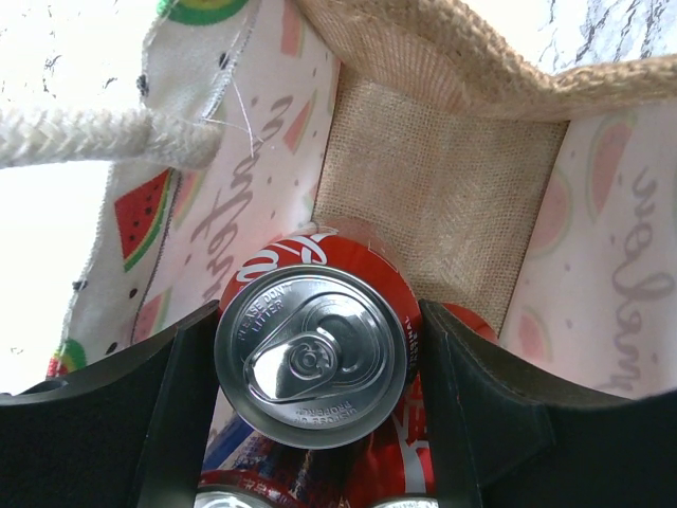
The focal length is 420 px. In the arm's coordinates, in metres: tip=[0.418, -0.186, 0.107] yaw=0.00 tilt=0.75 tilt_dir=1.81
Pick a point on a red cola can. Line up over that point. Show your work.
Red cola can: at (315, 346)
Where the gripper would land: (322, 311)
Gap right in the image ≈ 0.008 m
Gap up in the image ≈ 0.001 m
Image right, in the arm's axes = (cos(yaw), sin(yaw)) = (cos(0.00), sin(0.00)) = (1.000, 0.000)
Image up, in the arm's axes = (-sin(yaw), cos(yaw)) = (0.000, 1.000)
Move = gap right × image right + gap up × image up = 0.008 × (1.000, 0.000) + 0.001 × (0.000, 1.000) = (0.008, 0.001) m
New position = tip + move = (0.418, -0.186) + (0.008, 0.001) = (0.426, -0.185) m
Distance to move = √(0.008² + 0.001²) = 0.008 m
Lined up before the move (within 0.02 m)? 0.008 < 0.02, so yes
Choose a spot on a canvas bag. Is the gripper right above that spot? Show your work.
Canvas bag: at (447, 148)
Where the gripper would land: (322, 311)
Gap right in the image ≈ 0.046 m
Gap up in the image ≈ 0.064 m
Image right, in the arm's axes = (cos(yaw), sin(yaw)) = (cos(0.00), sin(0.00)) = (1.000, 0.000)
Image up, in the arm's axes = (-sin(yaw), cos(yaw)) = (0.000, 1.000)
Move = gap right × image right + gap up × image up = 0.046 × (1.000, 0.000) + 0.064 × (0.000, 1.000) = (0.046, 0.064) m
New position = tip + move = (0.418, -0.186) + (0.046, 0.064) = (0.464, -0.122) m
Distance to move = √(0.046² + 0.064²) = 0.079 m
Lined up (within 0.02 m)? 0.079 ≥ 0.02, so no
